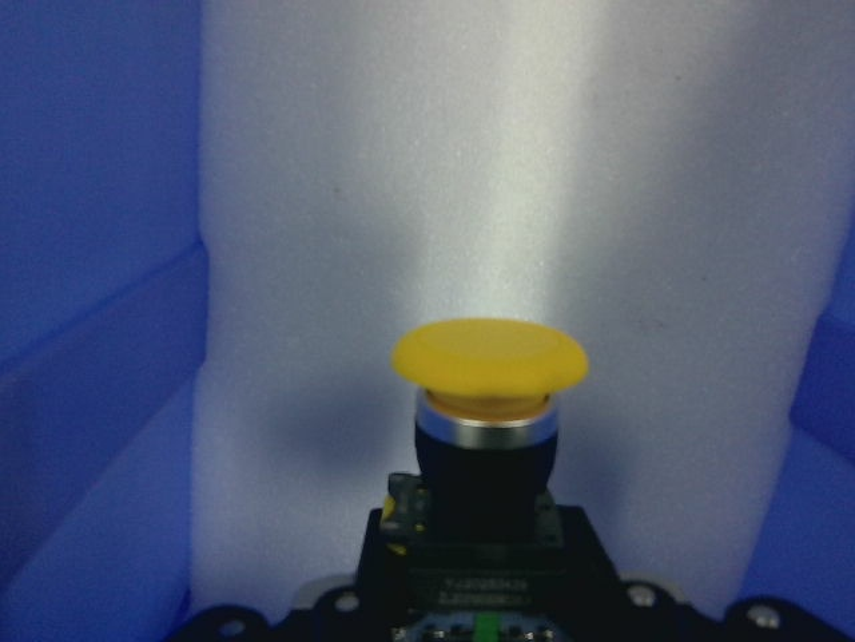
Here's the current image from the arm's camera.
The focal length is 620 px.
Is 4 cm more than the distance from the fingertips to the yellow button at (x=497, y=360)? nope
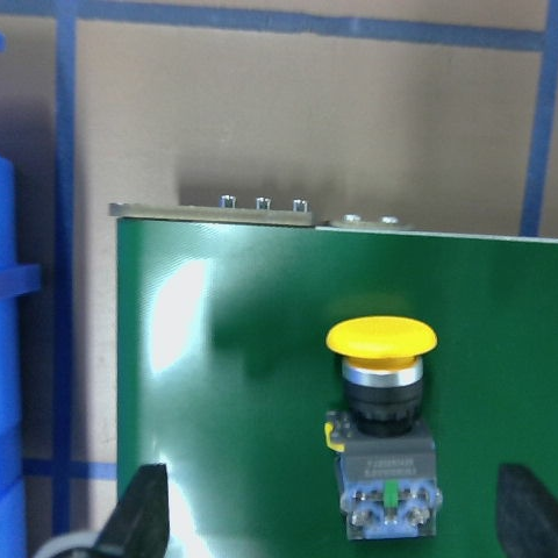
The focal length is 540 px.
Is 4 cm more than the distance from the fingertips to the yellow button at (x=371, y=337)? nope
